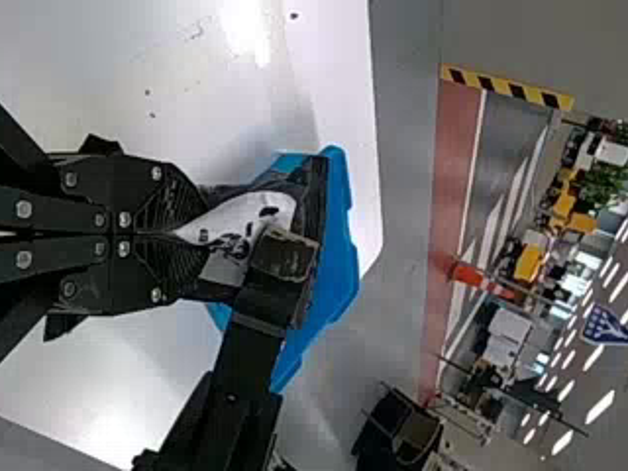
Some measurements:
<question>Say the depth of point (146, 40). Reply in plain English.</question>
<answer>About 0.35 m from the camera.</answer>
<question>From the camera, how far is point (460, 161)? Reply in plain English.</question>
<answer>3.60 m or so.</answer>
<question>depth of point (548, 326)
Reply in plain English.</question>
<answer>Approximately 6.77 m.</answer>
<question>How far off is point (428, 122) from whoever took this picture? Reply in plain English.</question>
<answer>Maybe 2.77 m.</answer>
